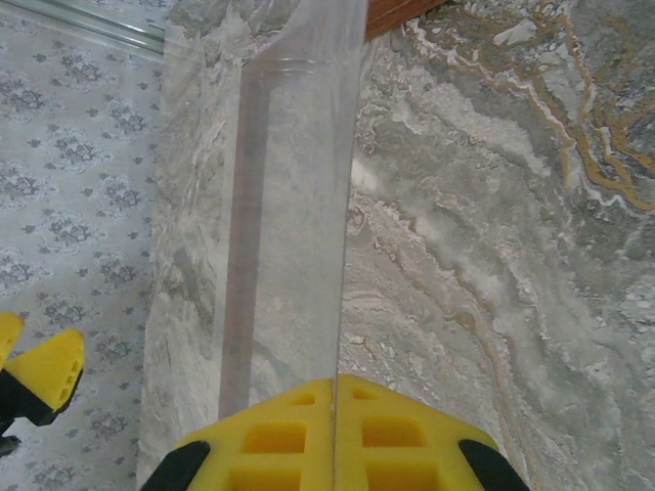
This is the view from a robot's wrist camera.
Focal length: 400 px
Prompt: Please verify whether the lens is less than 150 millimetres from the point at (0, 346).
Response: No.

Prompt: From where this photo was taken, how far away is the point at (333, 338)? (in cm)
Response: Approximately 23.2 centimetres.

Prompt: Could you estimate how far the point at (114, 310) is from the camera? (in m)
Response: Approximately 0.596 metres.

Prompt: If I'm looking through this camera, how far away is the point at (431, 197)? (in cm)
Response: Approximately 18.2 centimetres.

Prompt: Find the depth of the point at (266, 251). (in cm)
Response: Approximately 30.0 centimetres.

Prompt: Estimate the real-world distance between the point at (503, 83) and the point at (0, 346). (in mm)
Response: Approximately 316 millimetres.

